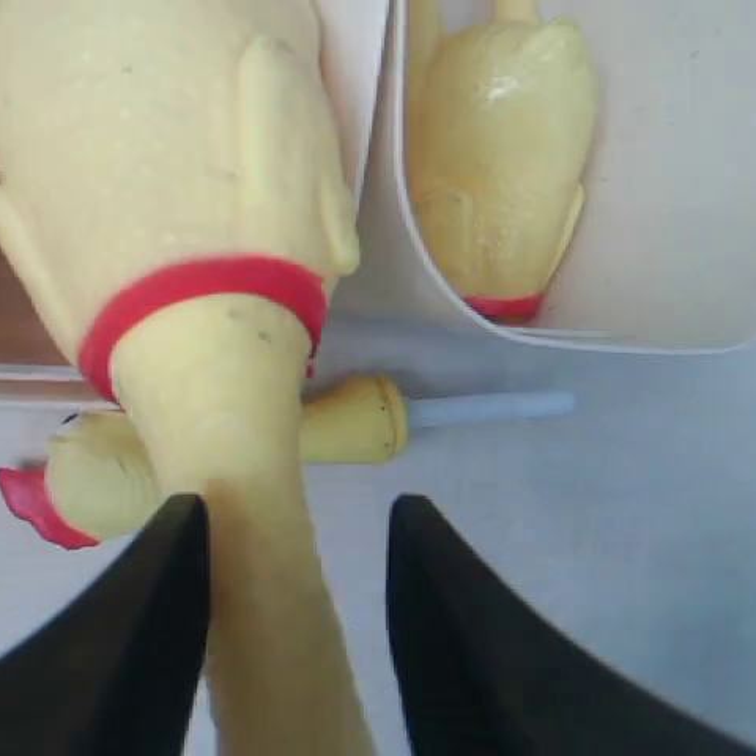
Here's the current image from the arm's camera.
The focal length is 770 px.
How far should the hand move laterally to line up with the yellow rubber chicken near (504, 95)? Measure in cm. Right 8 cm.
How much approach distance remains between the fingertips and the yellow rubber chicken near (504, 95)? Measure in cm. 23 cm.
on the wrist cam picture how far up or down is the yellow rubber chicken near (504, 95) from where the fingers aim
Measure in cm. Up 6 cm.
